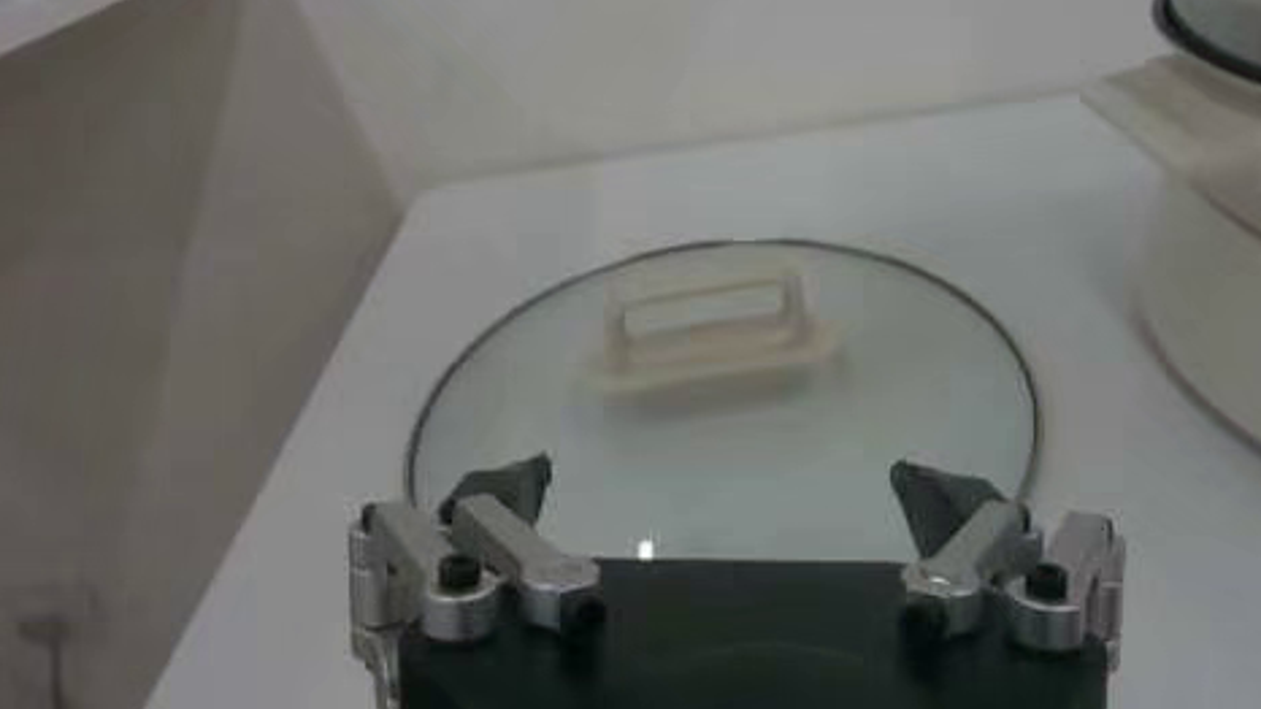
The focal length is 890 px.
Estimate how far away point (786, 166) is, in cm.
61.3
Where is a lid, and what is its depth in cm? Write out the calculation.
Pixel: (723, 377)
Edge pixels: (428, 400), (1035, 400)
Span in the image = 1035 − 428 = 607 px
True span ≈ 28.0 cm
Distance from the camera = focal length × true span / span in the image = 890 × 28.0 / 607 = 41.1 cm
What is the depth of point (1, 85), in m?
0.621
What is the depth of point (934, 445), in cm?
36.8
